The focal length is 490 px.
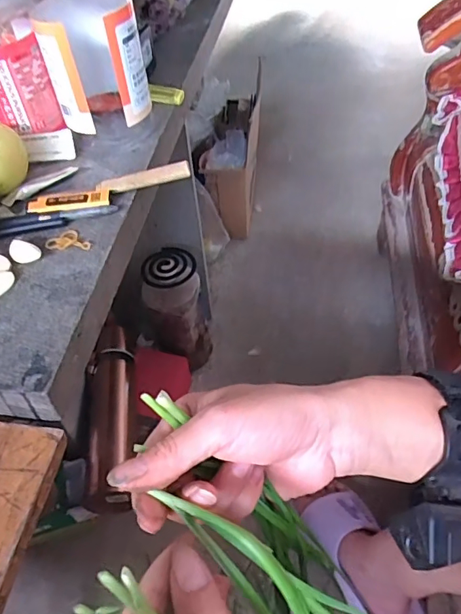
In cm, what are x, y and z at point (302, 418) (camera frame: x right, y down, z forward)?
(3.7, 5.8, 25.6)

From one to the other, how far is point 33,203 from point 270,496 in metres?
0.336

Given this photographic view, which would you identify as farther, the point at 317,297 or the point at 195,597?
the point at 317,297

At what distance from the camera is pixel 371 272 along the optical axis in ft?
4.128

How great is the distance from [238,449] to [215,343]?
0.845 metres

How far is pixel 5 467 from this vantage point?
32.0 centimetres

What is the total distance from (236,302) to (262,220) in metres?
0.364

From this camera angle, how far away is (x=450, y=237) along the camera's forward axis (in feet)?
2.596

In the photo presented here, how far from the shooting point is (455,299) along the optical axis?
72.1 cm

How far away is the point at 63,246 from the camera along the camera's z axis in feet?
1.397

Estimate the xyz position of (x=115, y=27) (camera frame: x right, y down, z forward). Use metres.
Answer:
(-0.105, -0.254, 0.446)

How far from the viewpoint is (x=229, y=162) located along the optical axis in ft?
3.982

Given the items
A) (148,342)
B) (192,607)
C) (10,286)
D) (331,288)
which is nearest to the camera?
(192,607)

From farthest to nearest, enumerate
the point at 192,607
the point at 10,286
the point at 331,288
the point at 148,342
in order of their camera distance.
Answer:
the point at 331,288 > the point at 148,342 > the point at 10,286 > the point at 192,607

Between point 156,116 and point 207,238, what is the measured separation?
0.651 meters

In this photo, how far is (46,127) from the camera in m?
0.517

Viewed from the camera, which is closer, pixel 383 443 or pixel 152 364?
pixel 383 443

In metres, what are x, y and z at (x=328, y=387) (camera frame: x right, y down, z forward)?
(0.055, 0.045, 0.280)

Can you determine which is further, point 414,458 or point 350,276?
point 350,276

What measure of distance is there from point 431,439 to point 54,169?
17.17 inches

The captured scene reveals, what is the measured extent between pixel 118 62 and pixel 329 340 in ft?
2.651

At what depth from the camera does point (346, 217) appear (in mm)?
1681

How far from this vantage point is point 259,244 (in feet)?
4.087
